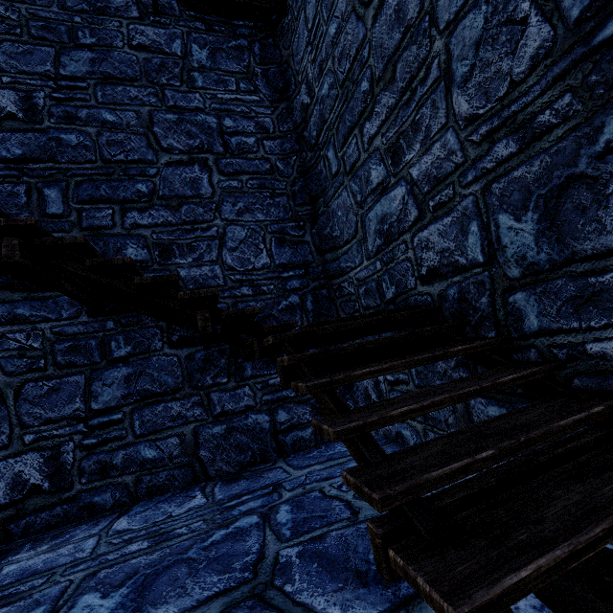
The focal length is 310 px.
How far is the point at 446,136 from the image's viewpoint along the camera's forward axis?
2.70 m

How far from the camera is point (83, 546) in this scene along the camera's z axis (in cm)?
307

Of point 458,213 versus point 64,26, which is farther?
point 64,26

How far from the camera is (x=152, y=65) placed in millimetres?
5223

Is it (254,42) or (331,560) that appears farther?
(254,42)

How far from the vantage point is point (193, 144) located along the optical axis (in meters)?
5.15

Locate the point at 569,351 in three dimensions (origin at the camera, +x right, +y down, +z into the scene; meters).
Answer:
(1.74, 0.30, 2.03)

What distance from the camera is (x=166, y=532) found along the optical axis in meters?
3.02

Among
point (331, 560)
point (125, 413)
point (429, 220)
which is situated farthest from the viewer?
point (125, 413)

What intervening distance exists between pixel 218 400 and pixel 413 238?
342 centimetres

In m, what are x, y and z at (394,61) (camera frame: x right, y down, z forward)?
(0.91, -2.54, 3.18)

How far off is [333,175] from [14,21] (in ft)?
17.8

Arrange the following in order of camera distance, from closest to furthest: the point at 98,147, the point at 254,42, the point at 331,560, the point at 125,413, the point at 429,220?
the point at 331,560
the point at 429,220
the point at 125,413
the point at 98,147
the point at 254,42

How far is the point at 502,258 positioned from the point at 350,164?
265 centimetres

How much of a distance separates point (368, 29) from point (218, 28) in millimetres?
3884

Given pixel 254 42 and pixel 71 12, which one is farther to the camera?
pixel 254 42

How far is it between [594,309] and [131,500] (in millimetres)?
5114

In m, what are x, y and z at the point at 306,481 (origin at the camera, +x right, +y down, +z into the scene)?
(-0.01, 2.02, 3.54)

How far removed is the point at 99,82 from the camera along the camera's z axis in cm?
489

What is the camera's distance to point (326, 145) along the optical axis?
4.87m

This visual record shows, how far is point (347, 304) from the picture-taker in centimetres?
496

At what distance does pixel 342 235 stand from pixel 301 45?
11.2 feet

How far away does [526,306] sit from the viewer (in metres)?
2.25
